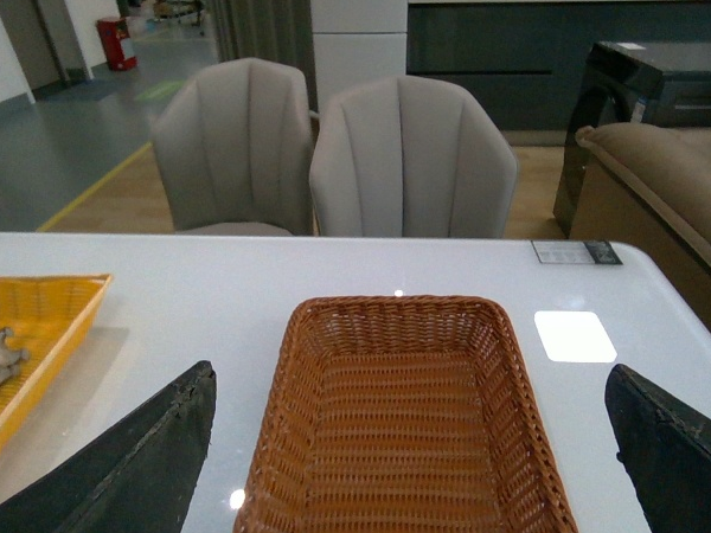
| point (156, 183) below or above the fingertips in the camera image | above |
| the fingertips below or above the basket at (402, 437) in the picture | above |
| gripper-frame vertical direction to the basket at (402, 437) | down |
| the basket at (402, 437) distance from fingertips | 15.5 inches |
